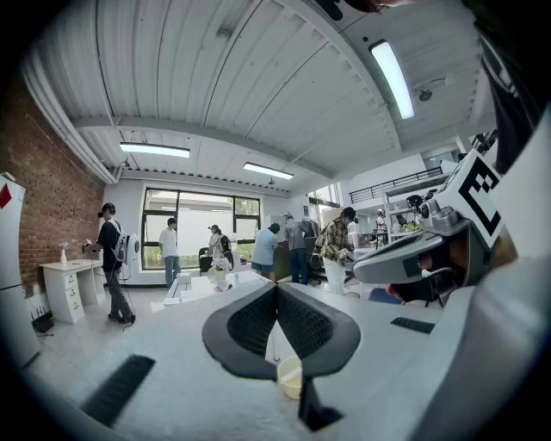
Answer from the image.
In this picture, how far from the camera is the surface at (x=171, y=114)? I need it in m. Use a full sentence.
The z-distance from the camera to the surface at (x=171, y=114) is 1.279 m.
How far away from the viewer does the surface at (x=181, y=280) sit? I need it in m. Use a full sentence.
The distance between the lens and the surface at (x=181, y=280) is 0.909 m.
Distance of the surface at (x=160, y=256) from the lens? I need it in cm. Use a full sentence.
From where the picture was taken, the surface at (x=160, y=256) is about 271.0 cm away.
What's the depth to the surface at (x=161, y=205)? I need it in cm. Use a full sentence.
Along the camera's viewing axis, the surface at (x=161, y=205) is 286.9 cm out.
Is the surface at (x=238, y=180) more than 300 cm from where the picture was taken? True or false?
true
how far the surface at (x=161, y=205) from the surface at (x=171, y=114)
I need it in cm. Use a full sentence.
The actual distance between the surface at (x=161, y=205) and the surface at (x=171, y=114) is close to 251.6 cm.
